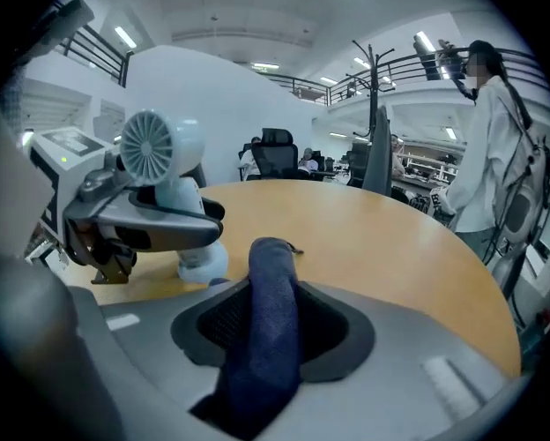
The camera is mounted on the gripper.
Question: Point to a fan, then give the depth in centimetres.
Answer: (163,150), 7 centimetres

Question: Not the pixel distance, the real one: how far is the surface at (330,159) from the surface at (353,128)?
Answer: I'd say 152 centimetres.

